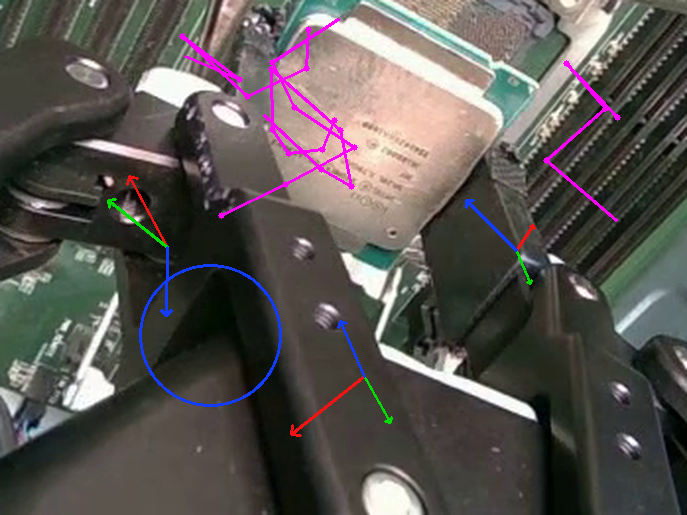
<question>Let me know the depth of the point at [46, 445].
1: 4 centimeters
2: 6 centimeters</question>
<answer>2: 6 centimeters</answer>
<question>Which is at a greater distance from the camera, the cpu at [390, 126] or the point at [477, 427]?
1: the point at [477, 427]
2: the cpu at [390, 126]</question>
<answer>2: the cpu at [390, 126]</answer>
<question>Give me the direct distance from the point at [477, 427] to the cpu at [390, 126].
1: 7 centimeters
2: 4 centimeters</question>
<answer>1: 7 centimeters</answer>
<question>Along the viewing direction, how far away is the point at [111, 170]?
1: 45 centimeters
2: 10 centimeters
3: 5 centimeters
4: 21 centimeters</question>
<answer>2: 10 centimeters</answer>
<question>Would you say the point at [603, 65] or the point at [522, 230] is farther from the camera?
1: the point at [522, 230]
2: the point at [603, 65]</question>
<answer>2: the point at [603, 65]</answer>
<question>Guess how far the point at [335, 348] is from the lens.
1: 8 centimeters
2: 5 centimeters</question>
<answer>1: 8 centimeters</answer>
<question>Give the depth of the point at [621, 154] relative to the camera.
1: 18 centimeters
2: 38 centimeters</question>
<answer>1: 18 centimeters</answer>
